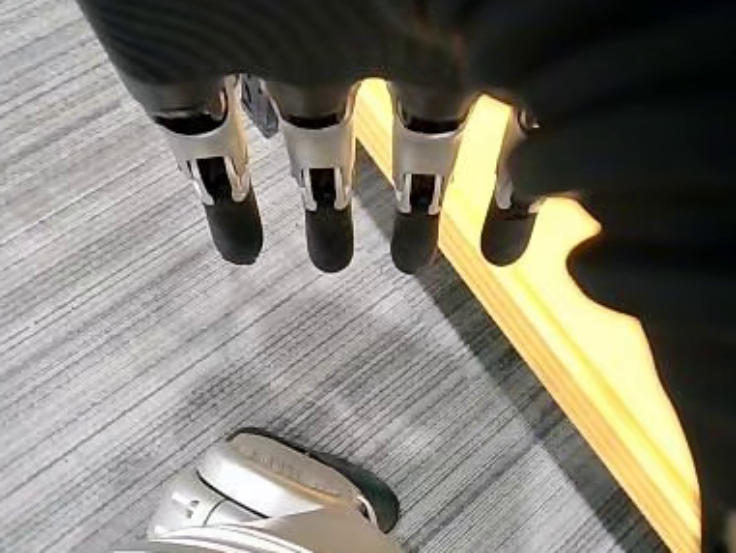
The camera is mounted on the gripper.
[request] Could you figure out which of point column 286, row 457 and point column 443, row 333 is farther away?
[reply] Point column 443, row 333
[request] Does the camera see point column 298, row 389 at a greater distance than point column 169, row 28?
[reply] Yep
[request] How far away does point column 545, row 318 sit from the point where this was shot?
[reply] 432 mm
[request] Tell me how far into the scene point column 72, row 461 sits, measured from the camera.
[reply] 517 mm
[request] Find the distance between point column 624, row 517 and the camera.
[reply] 585 mm
